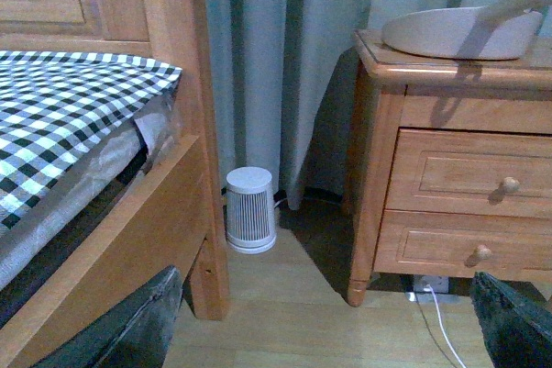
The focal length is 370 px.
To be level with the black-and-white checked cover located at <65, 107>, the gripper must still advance 233 mm.
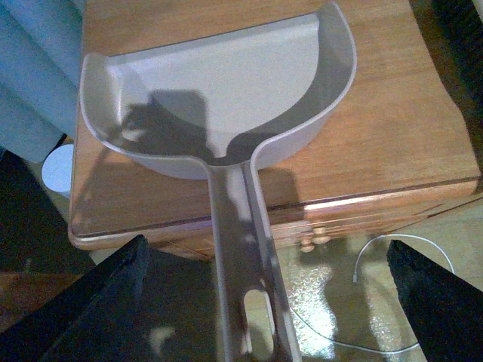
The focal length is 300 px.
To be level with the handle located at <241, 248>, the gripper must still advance 49 mm.
